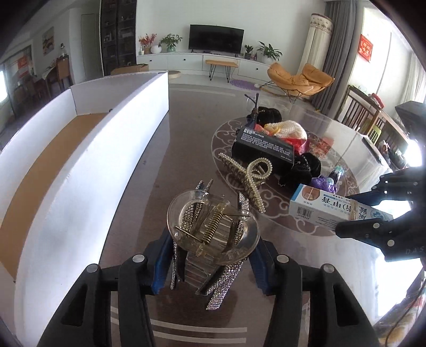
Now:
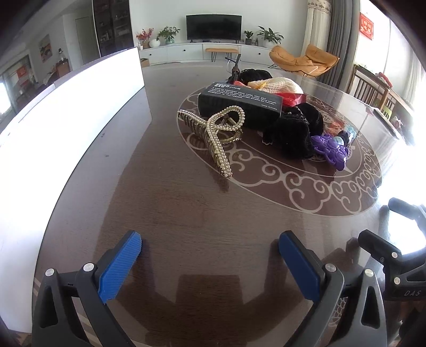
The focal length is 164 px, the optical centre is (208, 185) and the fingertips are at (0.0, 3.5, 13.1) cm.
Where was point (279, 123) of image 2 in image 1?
[292, 173]
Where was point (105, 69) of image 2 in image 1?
[144, 98]
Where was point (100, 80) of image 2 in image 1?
[141, 109]
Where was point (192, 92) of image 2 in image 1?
[218, 127]
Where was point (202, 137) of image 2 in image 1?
[240, 179]
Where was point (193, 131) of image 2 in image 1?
[230, 171]
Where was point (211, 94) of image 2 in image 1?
[243, 142]
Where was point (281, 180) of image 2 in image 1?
[291, 213]
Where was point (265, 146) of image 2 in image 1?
[280, 187]
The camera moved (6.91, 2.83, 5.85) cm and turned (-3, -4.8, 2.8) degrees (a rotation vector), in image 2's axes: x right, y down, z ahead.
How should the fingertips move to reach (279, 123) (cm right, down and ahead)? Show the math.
Same point in image 1: (292, 173)
Lens distortion: too large to triangulate
Estimated depth: about 14.9 cm
Right of the camera: about 7.2 cm
Down from the camera: about -6.4 cm
Offset = (right, down, depth) - fingertips = (7.2, -6.4, 14.9) - (0.0, 3.5, 13.1) = (7.2, -9.9, 1.8) cm
Between the fingers? no
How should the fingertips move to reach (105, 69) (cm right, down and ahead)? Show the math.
Same point in image 1: (144, 98)
Lens distortion: too large to triangulate
Estimated depth: about 16.5 cm
Right of the camera: about -15.8 cm
Down from the camera: about -17.6 cm
Offset = (right, down, depth) - fingertips = (-15.8, -17.6, 16.5) - (0.0, 3.5, 13.1) = (-15.8, -21.1, 3.4) cm
Between the fingers? no
